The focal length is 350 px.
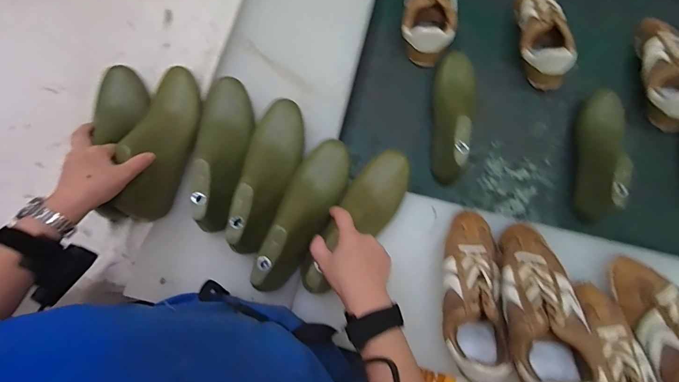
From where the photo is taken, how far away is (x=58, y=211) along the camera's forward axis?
0.392 meters

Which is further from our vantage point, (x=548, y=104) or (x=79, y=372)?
(x=548, y=104)

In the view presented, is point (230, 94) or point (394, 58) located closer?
point (230, 94)

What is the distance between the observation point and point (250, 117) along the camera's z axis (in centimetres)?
55.1

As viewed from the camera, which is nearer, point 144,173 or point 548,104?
point 144,173

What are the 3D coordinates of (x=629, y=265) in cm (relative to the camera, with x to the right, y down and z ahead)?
(42.0, 10.6, 49.7)

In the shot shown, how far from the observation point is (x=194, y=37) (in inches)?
24.38

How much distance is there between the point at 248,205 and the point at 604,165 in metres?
0.552

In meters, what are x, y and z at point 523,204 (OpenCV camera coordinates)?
(0.320, 0.023, 0.597)

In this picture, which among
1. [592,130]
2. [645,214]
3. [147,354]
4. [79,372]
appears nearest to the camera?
[79,372]

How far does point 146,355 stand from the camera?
0.692ft

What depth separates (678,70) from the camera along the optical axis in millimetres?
602

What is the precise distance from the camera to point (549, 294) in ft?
1.407

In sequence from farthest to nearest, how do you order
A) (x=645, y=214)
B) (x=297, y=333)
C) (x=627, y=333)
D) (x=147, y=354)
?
(x=645, y=214)
(x=627, y=333)
(x=297, y=333)
(x=147, y=354)

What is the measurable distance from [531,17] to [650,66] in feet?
0.776

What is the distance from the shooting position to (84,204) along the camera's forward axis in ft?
1.332

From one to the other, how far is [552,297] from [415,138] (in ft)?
1.098

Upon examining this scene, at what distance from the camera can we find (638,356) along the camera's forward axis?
0.471m

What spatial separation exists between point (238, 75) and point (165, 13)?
20.6cm

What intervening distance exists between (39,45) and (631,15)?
4.775ft

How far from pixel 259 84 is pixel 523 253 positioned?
0.480 m

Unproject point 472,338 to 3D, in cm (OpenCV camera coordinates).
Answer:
(19.1, 21.0, 50.2)

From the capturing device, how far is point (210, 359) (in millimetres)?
233
